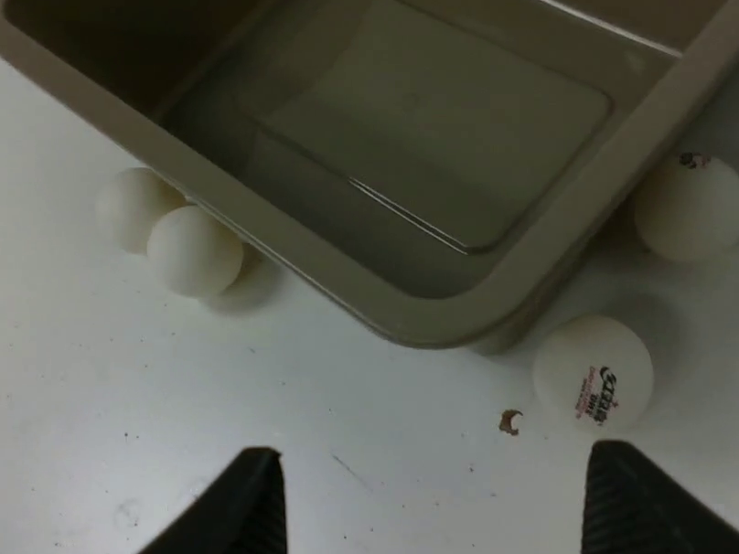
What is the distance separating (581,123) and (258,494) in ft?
1.005

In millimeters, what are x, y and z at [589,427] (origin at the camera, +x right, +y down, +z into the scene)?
(75, 52, 281)

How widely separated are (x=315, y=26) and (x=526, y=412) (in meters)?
0.251

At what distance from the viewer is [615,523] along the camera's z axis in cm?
10.0

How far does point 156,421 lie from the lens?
35.6 centimetres

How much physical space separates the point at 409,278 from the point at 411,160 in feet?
0.211

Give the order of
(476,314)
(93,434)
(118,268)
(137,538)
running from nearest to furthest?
1. (476,314)
2. (137,538)
3. (93,434)
4. (118,268)

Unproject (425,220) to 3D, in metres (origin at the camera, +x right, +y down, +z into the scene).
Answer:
(0.025, -0.025, 0.368)

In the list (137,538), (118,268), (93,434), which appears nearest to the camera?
(137,538)

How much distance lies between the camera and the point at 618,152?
0.811 feet

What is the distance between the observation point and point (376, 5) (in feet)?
1.466

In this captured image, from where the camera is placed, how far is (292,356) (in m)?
0.353

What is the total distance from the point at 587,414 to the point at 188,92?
287 millimetres

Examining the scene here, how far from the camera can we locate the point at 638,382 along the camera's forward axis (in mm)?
279

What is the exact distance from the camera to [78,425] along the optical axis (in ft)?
1.202

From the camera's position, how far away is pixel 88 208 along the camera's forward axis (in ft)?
1.415

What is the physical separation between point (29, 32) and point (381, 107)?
0.543 ft

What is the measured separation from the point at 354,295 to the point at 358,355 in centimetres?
9.8

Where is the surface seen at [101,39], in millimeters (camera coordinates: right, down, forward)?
(-134, -119, 426)

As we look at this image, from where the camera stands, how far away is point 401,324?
9.43 inches

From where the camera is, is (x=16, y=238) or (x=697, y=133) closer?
(x=697, y=133)

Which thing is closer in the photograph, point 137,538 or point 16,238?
point 137,538

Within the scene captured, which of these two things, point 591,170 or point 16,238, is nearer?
point 591,170
